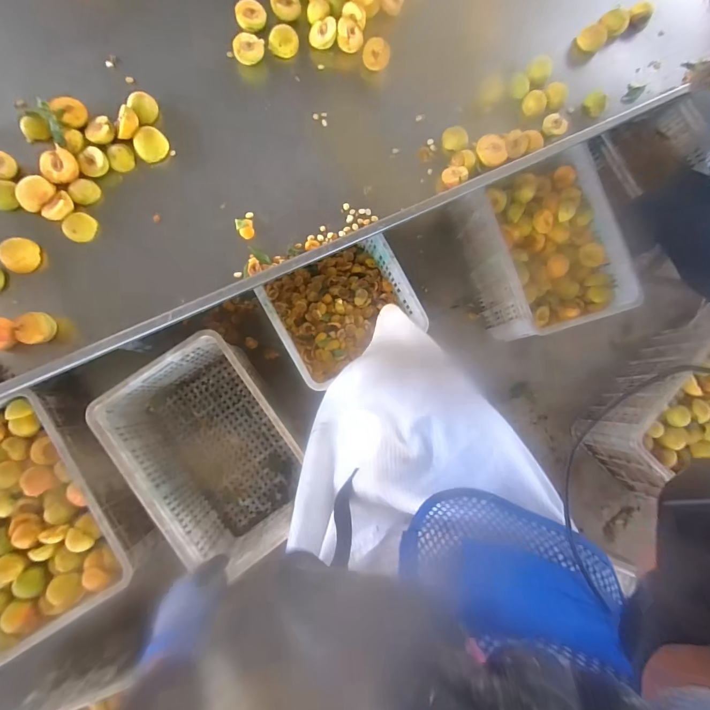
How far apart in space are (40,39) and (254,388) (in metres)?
0.905

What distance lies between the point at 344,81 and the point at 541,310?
2.762 feet

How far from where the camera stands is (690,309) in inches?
46.72

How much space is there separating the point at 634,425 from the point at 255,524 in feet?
3.684

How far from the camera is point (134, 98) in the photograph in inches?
32.12

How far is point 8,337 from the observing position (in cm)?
73.4

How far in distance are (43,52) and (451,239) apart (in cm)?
110.8

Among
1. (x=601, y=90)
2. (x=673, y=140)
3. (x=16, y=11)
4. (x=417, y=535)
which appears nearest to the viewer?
(x=417, y=535)

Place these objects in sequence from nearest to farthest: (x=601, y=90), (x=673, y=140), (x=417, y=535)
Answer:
(x=417, y=535) → (x=601, y=90) → (x=673, y=140)

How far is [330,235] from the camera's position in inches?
33.68

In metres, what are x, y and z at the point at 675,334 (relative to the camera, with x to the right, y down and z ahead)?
(1.049, -0.066, 1.214)

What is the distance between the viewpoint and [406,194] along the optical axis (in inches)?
34.54

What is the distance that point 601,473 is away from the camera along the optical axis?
110.1 cm

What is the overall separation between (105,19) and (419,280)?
102.8 cm

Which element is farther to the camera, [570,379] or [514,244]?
[570,379]

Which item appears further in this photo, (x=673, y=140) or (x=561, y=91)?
(x=673, y=140)

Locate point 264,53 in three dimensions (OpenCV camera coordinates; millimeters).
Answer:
(-206, -683, 841)

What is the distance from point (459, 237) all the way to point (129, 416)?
3.584ft

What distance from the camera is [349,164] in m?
0.874

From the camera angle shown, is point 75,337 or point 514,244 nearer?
point 75,337

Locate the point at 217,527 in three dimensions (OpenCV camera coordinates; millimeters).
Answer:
(-389, 487, 1046)

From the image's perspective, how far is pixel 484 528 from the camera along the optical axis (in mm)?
361

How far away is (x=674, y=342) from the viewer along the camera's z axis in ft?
3.986
